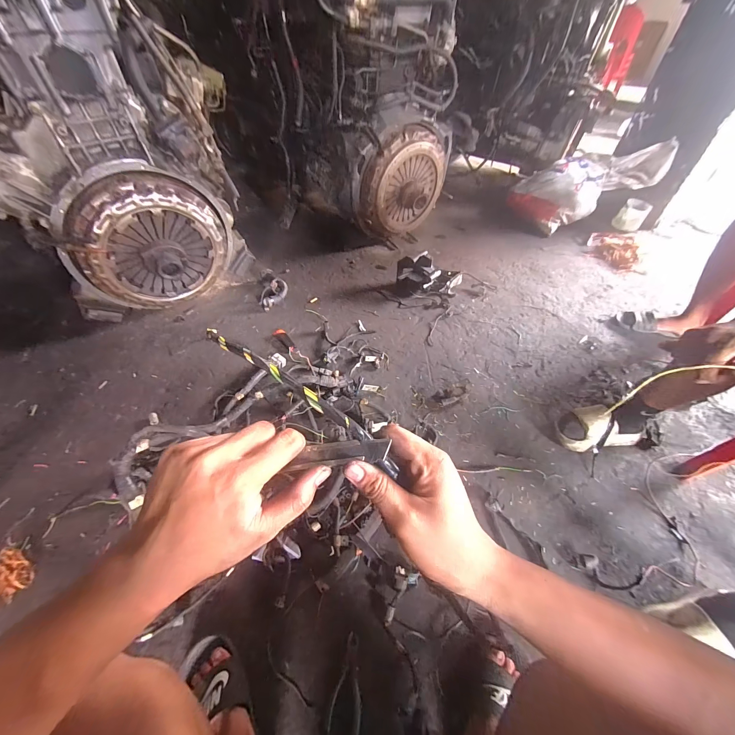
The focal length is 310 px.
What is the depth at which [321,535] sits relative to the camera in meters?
0.750

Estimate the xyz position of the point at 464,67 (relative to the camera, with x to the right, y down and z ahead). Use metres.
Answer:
(0.613, -1.903, 1.985)

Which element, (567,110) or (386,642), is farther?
(567,110)

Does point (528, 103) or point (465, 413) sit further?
point (528, 103)

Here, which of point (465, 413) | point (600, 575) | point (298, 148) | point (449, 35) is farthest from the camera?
point (298, 148)

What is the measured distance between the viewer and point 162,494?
21.5 cm

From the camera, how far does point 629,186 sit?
70.18 inches

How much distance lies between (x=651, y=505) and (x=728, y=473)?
285 mm

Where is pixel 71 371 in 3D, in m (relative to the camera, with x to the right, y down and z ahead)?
(-1.038, 0.015, 1.096)

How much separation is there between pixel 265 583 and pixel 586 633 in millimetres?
686

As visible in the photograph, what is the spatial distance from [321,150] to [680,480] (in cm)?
198.5

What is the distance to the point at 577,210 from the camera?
1.795 meters

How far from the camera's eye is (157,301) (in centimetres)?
123.7

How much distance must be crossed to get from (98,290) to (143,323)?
0.178 metres

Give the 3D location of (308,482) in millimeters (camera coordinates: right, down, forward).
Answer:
(-44, 86, 232)

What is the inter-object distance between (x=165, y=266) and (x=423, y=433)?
105.8 cm

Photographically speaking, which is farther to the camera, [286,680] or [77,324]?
[77,324]

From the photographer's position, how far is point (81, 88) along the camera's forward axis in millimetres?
849

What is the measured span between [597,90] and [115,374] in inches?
113.98

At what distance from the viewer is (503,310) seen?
135.8 cm

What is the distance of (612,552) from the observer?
0.769 m

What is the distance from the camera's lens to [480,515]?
0.811 meters

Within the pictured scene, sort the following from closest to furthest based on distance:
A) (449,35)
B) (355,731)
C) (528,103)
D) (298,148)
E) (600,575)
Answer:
(355,731)
(600,575)
(449,35)
(298,148)
(528,103)
